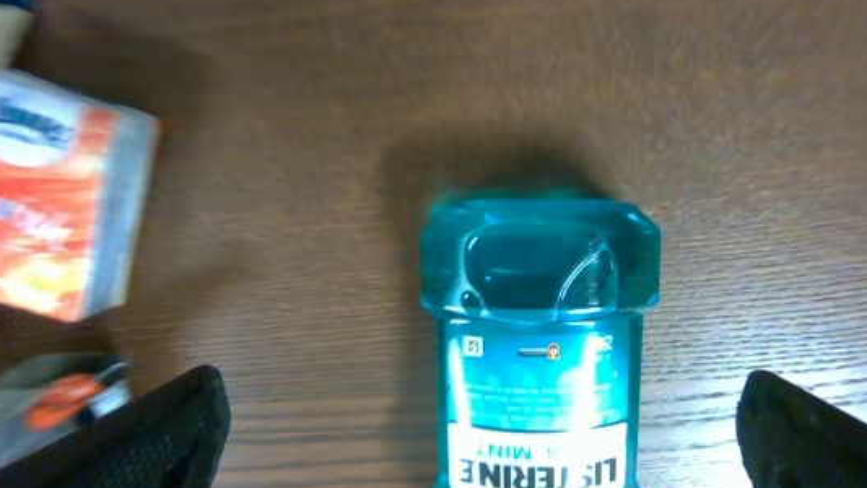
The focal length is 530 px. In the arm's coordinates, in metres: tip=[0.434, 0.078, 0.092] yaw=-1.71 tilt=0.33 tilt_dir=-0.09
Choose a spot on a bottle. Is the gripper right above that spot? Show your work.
Bottle: pixel (537, 264)
Where the gripper would land: (484, 298)
Error right in the picture ≈ 0.016 m
Error up in the picture ≈ 0.010 m
Picture right, in the arm's axes = (cos(yaw), sin(yaw)) = (cos(-1.71), sin(-1.71)) = (-0.139, -0.990)
Picture up, in the arm's axes = (-sin(yaw), cos(yaw)) = (0.990, -0.139)
Move = error right × picture right + error up × picture up = 0.016 × (-0.139, -0.990) + 0.010 × (0.990, -0.139) = (0.008, -0.017) m
New position = tip + move = (0.434, 0.078) + (0.008, -0.017) = (0.442, 0.061) m
Length of the move = √(0.008² + (-0.017)²) = 0.019 m
Lined up (within 0.02 m)? 0.019 < 0.02, so yes
